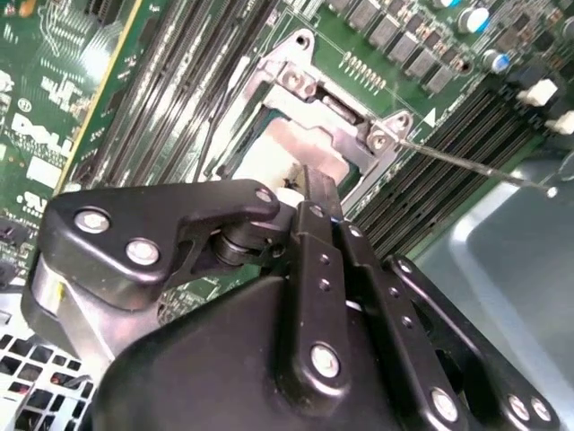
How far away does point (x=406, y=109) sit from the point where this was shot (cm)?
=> Around 15.6 cm
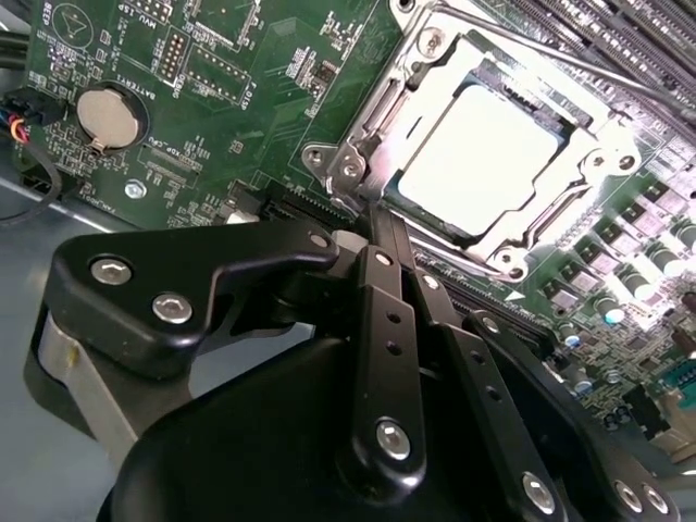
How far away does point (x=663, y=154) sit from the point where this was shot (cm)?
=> Around 14.8 cm
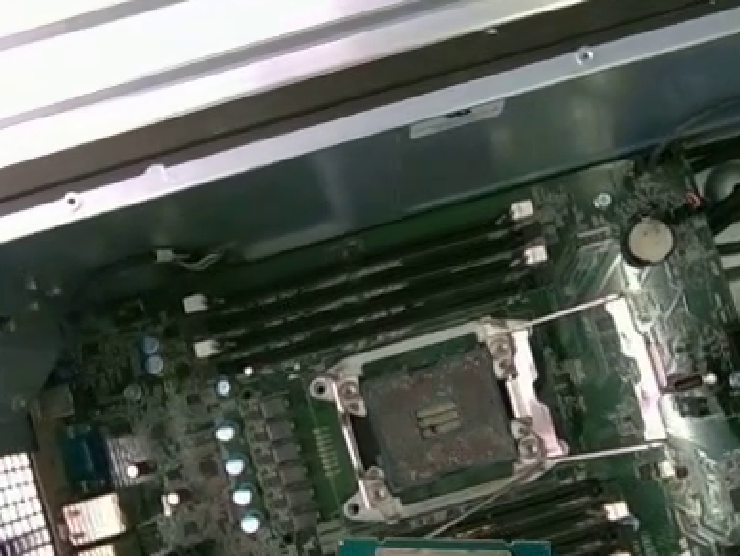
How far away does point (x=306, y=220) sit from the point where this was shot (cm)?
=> Around 31.9 cm
